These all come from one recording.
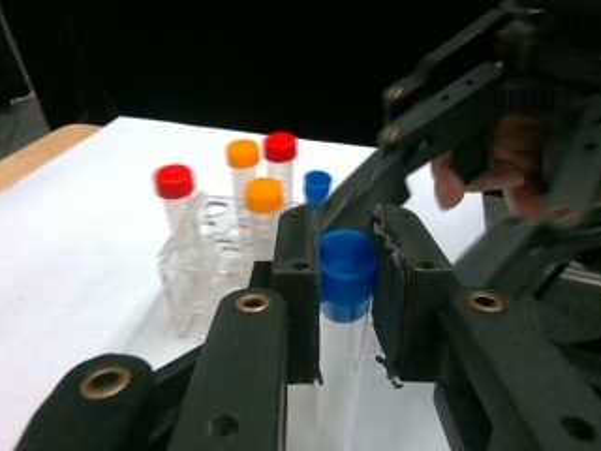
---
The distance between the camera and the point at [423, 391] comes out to 25.5 cm.
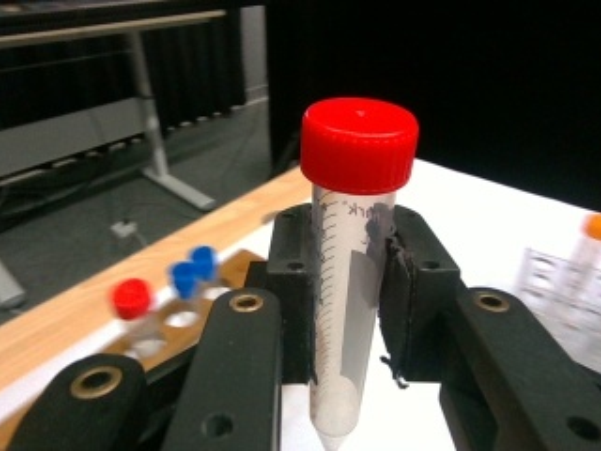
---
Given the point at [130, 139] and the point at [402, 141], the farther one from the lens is the point at [130, 139].
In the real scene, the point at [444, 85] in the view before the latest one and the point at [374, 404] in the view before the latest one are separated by 18.7 cm, point to point.
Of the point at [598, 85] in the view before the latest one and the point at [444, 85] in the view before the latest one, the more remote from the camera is the point at [444, 85] in the view before the latest one.
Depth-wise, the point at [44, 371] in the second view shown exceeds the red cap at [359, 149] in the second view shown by 25.9 cm.
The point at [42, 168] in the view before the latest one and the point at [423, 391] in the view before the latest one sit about 47.5 cm from each other.
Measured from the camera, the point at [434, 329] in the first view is 7.6 cm away.
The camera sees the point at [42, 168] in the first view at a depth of 48.1 cm.
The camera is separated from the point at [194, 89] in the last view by 234.3 cm.
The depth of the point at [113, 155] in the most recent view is 212.6 cm.
